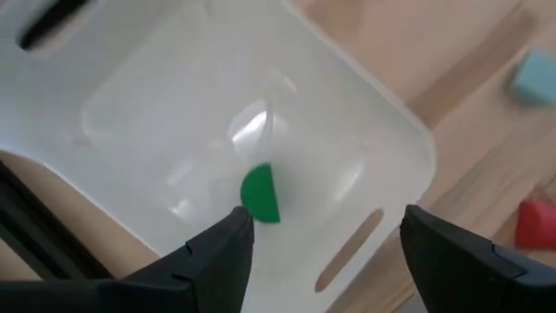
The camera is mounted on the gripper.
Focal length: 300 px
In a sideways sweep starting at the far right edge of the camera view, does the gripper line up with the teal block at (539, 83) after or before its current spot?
before
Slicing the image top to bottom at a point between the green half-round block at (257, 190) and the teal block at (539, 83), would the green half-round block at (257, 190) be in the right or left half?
left
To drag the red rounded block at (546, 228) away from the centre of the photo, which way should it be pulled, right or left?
right
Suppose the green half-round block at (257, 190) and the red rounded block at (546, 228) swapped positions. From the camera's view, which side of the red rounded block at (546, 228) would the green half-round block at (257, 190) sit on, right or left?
right
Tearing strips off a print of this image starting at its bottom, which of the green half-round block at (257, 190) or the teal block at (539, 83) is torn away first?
the green half-round block
